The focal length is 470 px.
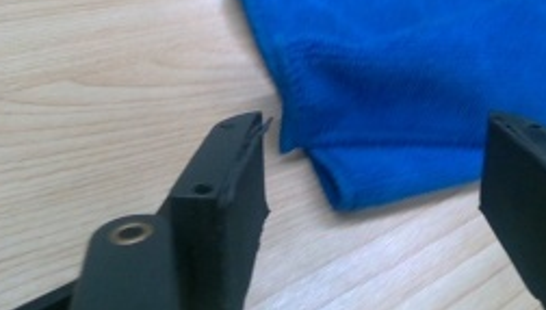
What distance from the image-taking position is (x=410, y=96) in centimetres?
17.5

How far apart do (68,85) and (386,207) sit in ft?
0.402

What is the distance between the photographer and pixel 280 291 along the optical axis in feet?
0.472

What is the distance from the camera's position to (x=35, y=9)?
197 millimetres

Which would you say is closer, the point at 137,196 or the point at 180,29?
the point at 137,196

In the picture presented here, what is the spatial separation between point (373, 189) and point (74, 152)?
0.100 m

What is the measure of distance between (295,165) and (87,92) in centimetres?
8.0

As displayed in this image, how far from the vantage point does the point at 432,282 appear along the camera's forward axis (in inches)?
5.98

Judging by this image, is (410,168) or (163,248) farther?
(410,168)

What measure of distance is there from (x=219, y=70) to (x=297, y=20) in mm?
44

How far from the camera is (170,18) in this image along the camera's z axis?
20.6 cm

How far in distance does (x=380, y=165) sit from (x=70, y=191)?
103 millimetres

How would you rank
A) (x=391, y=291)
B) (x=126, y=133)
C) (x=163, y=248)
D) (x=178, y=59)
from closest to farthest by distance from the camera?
(x=163, y=248), (x=391, y=291), (x=126, y=133), (x=178, y=59)

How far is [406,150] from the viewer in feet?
0.579

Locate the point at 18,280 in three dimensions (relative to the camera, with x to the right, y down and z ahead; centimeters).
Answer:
(-6.8, 3.3, 13.7)

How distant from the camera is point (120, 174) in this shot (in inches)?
6.27

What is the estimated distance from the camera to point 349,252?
0.154 meters

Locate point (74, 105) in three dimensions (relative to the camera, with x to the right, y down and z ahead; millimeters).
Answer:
(-69, -18, 173)

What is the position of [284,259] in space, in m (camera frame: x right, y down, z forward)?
(0.004, 0.032, 0.150)

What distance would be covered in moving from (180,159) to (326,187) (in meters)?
0.051

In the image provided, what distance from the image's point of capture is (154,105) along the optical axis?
178 millimetres

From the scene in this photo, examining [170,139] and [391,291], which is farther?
[170,139]

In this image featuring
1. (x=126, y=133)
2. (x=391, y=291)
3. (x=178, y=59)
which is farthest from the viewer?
(x=178, y=59)
